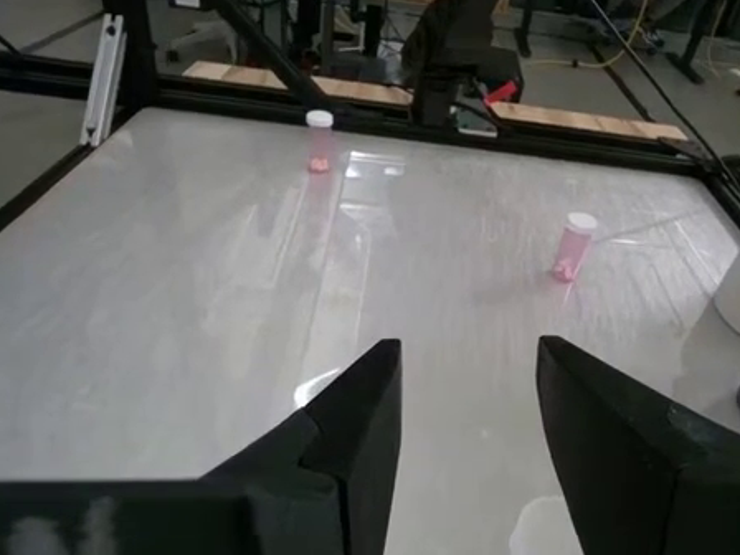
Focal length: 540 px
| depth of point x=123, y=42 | 25 inches |
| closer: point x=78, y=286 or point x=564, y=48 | Point x=78, y=286 |
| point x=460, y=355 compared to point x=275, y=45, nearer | Point x=460, y=355 |
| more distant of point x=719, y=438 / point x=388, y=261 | Point x=388, y=261 |
